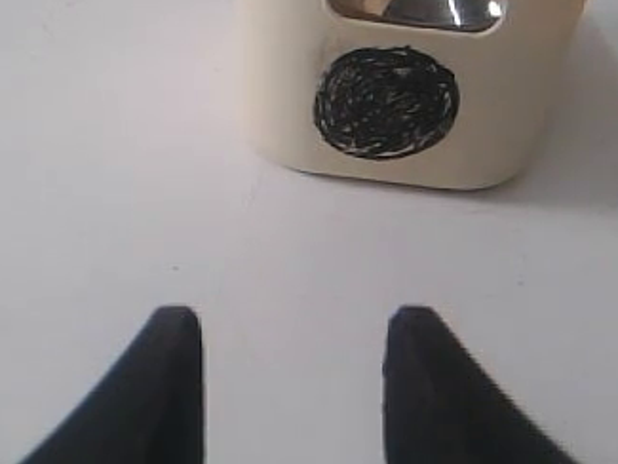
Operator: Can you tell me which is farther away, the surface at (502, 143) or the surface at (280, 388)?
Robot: The surface at (502, 143) is more distant.
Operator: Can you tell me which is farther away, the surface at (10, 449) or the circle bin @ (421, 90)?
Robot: The circle bin @ (421, 90) is more distant.
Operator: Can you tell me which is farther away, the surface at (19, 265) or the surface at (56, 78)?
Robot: The surface at (56, 78) is more distant.
